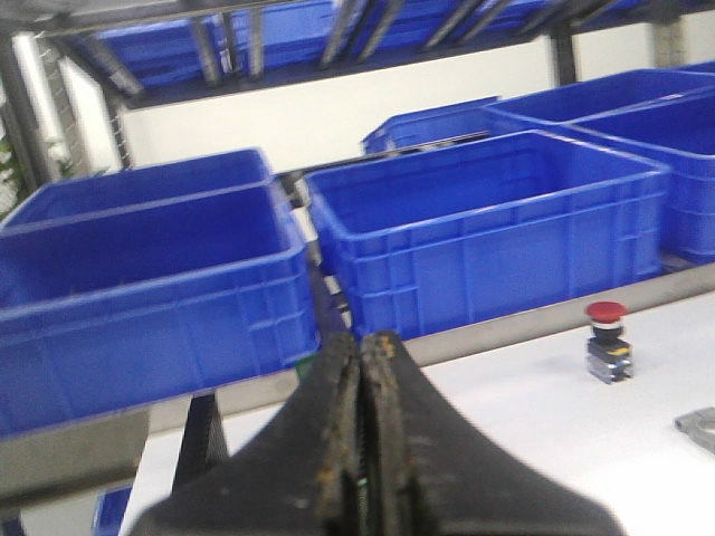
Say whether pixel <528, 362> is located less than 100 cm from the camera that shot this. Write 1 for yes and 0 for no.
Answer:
1
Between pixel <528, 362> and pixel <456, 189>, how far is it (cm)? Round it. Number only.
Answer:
39
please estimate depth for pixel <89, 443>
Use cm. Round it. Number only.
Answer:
60
